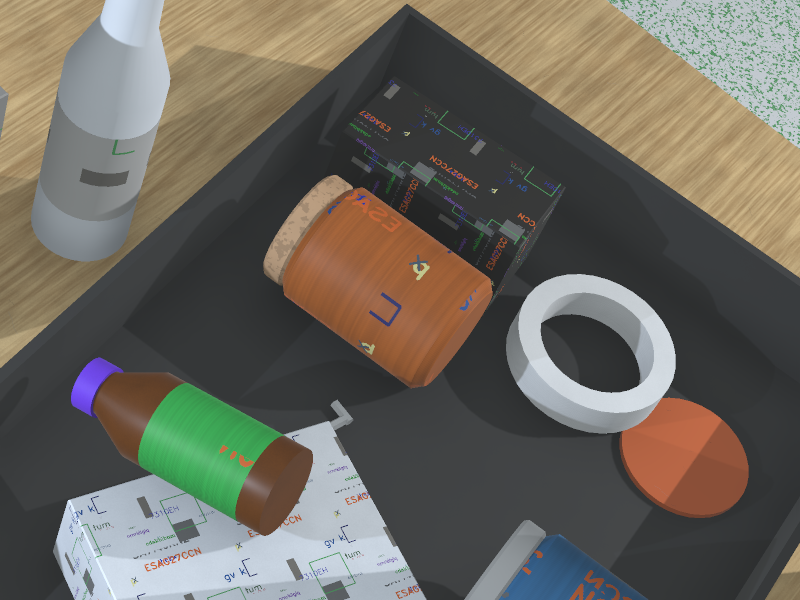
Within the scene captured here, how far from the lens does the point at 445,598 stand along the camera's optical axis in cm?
109.2

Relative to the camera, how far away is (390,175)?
3.878 ft

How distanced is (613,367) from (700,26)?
1678 millimetres

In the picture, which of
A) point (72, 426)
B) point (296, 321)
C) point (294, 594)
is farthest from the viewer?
point (296, 321)

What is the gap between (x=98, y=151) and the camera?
1082 millimetres

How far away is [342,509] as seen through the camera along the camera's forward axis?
1.039 metres

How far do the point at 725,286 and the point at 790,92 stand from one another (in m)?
1.604

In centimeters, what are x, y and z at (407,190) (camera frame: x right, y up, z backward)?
(0.5, 6.8, -118.3)

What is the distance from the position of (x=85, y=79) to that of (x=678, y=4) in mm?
1902

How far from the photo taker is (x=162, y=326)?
1.147 m

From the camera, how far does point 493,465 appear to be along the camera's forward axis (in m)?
1.157

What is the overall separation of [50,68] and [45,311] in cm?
19.5

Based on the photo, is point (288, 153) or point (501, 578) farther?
point (288, 153)

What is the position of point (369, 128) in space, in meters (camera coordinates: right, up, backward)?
(-0.019, 0.106, -1.186)

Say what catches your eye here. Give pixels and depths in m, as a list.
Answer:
- jar [377, 280]: 1.121 m
- box [447, 180]: 1.179 m

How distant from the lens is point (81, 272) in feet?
3.798

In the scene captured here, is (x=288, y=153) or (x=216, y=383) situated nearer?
(x=216, y=383)

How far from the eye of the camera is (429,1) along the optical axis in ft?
4.551
